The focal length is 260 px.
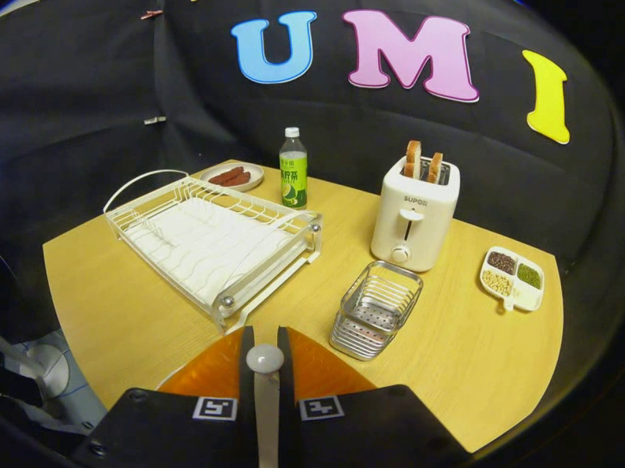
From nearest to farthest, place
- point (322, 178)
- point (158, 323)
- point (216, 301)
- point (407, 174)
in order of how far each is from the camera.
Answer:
point (216, 301)
point (158, 323)
point (407, 174)
point (322, 178)

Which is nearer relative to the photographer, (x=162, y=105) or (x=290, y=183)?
(x=290, y=183)

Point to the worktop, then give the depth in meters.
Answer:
[136, 302], 0.337 meters

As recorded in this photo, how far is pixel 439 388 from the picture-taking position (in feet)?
0.761

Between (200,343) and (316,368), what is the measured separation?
26.8cm

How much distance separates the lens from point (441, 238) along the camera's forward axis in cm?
37.8

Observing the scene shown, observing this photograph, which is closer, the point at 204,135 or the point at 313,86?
the point at 313,86

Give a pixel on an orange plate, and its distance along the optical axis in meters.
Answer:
[199, 374], 0.082 meters

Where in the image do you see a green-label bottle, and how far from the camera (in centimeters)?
(293,169), 51.8 centimeters

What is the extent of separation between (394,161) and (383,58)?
33.4 cm

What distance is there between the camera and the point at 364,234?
0.523 metres

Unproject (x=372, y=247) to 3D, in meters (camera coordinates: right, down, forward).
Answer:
(0.108, 0.027, 0.459)

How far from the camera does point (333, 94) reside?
0.637 metres

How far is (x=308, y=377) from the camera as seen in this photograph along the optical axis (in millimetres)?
89

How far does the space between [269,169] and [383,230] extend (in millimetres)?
530

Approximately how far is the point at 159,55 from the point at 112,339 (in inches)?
47.63

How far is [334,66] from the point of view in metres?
0.578

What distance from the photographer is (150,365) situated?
0.248m

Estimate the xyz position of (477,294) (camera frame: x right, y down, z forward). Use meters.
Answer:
(0.290, 0.118, 0.367)

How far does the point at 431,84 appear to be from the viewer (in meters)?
0.500

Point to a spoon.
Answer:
(266, 389)
